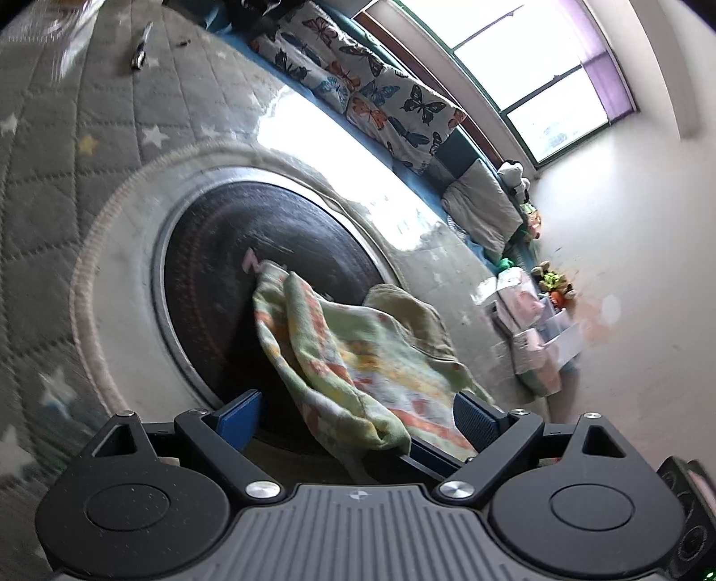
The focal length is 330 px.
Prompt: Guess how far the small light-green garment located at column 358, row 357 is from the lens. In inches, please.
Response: approx. 9.8 inches

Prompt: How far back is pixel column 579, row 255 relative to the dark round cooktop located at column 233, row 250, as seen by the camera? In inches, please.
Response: approx. 69.9 inches

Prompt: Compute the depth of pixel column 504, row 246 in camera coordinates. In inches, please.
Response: approx. 83.4 inches

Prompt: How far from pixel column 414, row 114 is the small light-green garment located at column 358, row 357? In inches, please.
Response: approx. 70.2 inches

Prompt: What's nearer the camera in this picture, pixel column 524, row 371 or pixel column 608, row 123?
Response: pixel column 524, row 371

